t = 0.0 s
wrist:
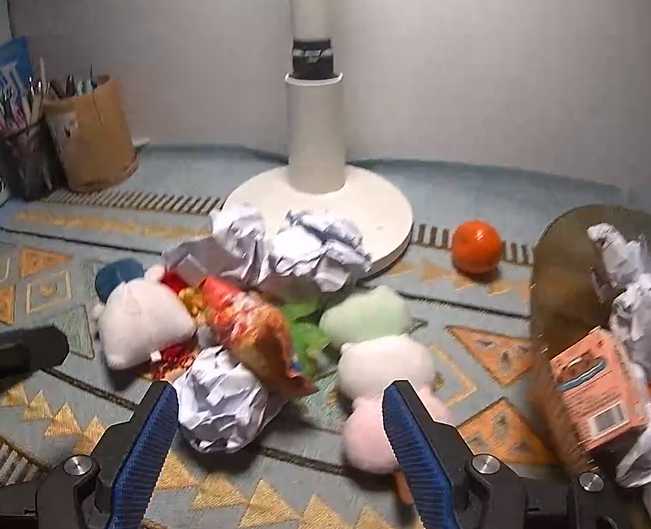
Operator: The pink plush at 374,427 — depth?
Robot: 16.7 centimetres
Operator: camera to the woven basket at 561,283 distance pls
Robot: 21.8 centimetres
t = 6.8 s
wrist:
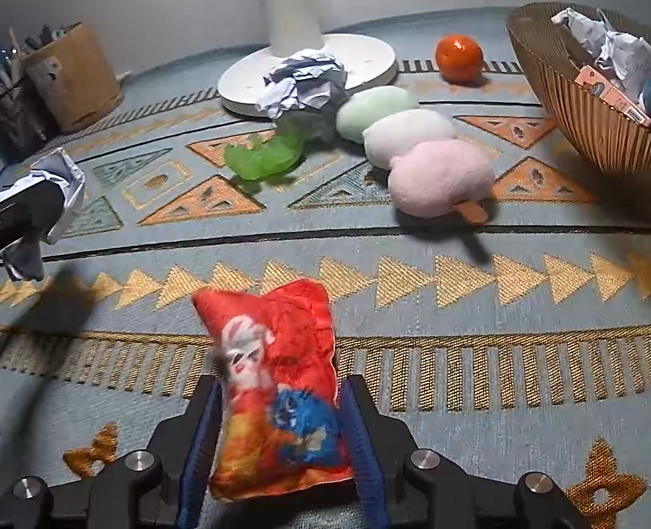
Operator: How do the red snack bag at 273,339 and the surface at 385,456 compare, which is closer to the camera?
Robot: The surface at 385,456
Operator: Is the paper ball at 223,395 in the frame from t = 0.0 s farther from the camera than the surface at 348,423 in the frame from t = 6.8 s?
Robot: Yes
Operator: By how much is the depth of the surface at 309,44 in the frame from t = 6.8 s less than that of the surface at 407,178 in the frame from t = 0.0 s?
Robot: 5.6 centimetres
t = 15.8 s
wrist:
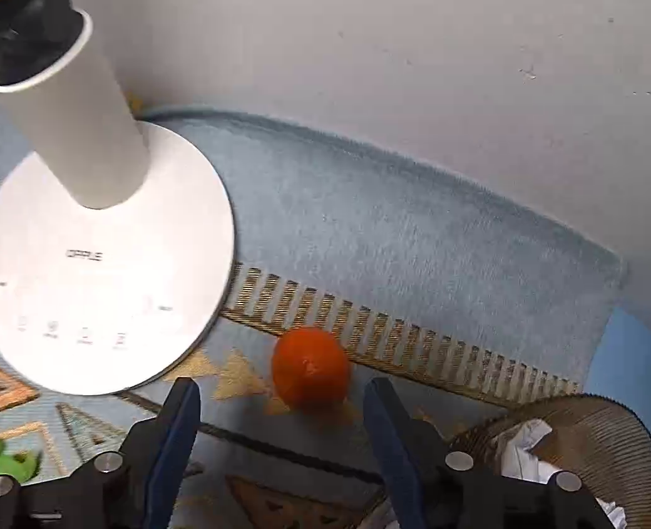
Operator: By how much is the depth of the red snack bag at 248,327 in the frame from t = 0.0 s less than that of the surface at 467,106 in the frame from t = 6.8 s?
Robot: 8.0 centimetres
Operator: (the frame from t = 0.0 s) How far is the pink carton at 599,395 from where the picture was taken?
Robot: 14.9 centimetres
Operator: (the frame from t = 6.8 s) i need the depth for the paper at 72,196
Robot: 15.4 centimetres
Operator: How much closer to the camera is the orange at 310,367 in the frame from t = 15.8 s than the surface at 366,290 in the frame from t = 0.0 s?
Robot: 7.0 centimetres
